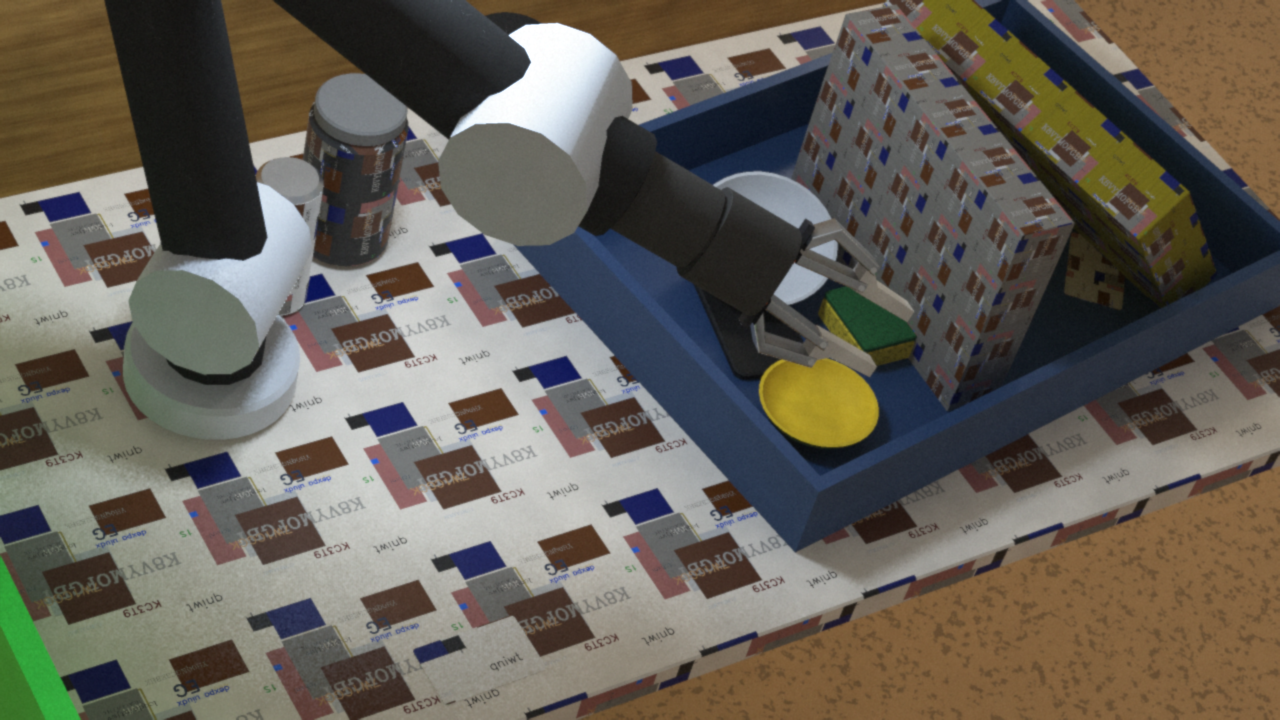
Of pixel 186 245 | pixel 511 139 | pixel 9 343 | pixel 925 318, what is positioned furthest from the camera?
pixel 925 318

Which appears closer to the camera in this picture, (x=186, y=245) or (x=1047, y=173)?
(x=186, y=245)

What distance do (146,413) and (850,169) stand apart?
2.109 feet

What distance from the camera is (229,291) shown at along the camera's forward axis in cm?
185.2

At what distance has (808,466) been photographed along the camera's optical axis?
1967 mm

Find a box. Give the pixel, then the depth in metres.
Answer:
(931, 201), 2.093 metres

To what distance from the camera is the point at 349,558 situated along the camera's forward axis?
1911mm

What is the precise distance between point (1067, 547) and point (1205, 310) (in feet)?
3.106

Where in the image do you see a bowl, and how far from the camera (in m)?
[819,403], 2.112 m

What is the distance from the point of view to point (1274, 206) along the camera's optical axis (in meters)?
3.661

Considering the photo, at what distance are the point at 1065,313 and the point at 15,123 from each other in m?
0.944

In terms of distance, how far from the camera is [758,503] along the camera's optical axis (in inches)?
79.54

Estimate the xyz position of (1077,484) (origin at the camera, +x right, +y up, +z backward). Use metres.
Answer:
(0.366, -0.104, -2.118)

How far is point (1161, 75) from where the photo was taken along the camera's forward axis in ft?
12.541

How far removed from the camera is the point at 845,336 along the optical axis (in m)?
2.157

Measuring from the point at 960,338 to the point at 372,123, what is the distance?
20.25 inches

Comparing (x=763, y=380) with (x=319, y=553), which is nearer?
(x=319, y=553)

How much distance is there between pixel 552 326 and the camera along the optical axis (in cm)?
212.1

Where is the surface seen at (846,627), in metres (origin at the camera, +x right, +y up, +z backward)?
(0.241, -0.312, -2.961)
